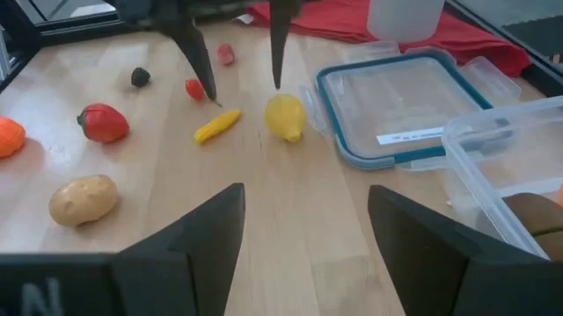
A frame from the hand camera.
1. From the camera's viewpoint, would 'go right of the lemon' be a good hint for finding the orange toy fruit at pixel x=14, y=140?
No.
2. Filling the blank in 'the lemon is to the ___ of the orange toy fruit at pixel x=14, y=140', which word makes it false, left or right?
Left.
